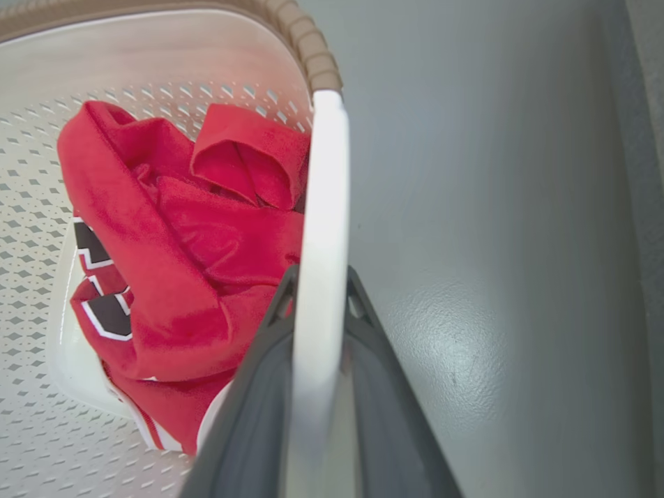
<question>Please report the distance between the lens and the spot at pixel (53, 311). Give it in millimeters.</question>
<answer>Roughly 251 millimeters from the viewpoint.</answer>
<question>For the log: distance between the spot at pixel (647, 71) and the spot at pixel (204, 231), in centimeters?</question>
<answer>Best guess: 23.1 centimeters.</answer>
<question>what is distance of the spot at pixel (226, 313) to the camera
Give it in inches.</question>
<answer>5.9 inches, roughly.</answer>
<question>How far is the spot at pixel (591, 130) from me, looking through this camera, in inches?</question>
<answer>That's 8.8 inches.</answer>
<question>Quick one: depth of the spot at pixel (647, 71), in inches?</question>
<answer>Roughly 6.6 inches from the viewpoint.</answer>
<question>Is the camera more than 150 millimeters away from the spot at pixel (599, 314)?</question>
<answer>yes</answer>
